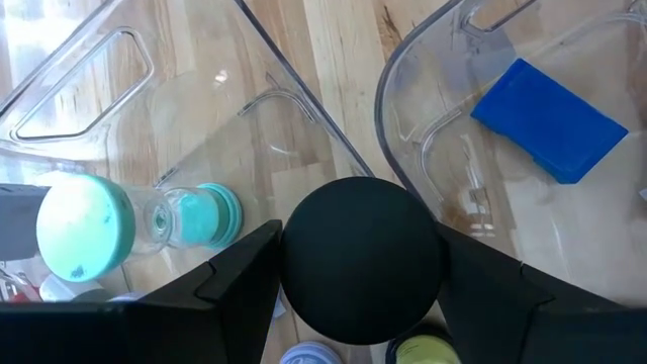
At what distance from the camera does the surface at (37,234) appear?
140 mm
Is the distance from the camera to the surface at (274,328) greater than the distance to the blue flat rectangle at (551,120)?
Yep
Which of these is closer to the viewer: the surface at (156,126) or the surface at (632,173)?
The surface at (632,173)
